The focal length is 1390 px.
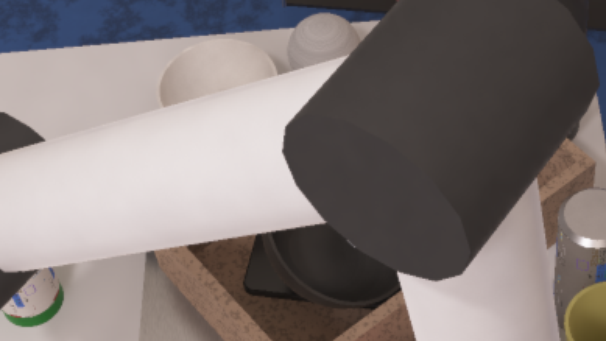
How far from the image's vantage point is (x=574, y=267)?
100.3 centimetres

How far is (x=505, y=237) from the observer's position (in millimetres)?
527

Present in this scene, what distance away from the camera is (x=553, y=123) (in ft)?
1.640

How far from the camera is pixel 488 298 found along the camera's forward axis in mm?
550

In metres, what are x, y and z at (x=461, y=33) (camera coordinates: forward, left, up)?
(0.488, -0.056, 0.048)

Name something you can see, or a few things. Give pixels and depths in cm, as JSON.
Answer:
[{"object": "can", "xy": [589, 243], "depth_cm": 97.5}, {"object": "ball", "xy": [321, 41], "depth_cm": 121.4}]

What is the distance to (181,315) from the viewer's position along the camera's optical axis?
1133 millimetres

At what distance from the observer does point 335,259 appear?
1.123 m

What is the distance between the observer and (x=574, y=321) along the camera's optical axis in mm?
997

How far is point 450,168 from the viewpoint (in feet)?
1.531
